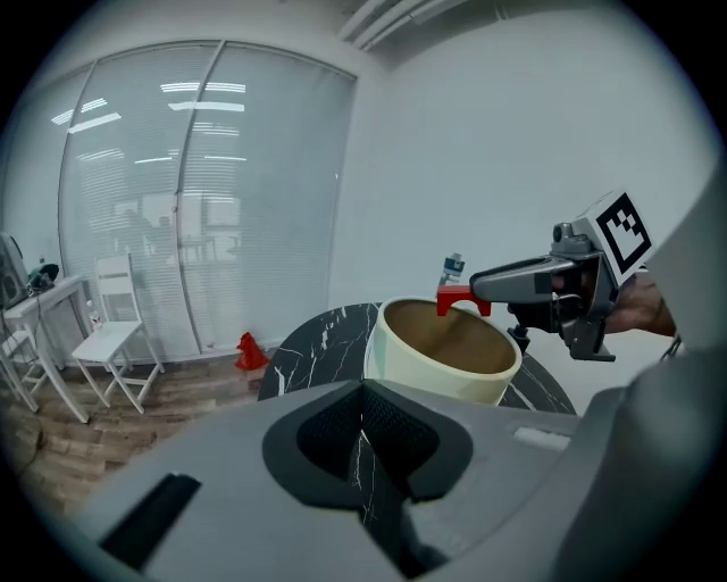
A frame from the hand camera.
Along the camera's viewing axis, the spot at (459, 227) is 75.9 cm out.
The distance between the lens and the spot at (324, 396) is 8.0 cm.
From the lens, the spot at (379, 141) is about 105.3 cm away.
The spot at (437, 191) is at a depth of 81.5 cm.
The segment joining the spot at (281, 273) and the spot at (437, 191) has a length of 116.0 cm.
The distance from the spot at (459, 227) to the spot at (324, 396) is 92.3 cm.
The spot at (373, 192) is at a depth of 115.5 cm.
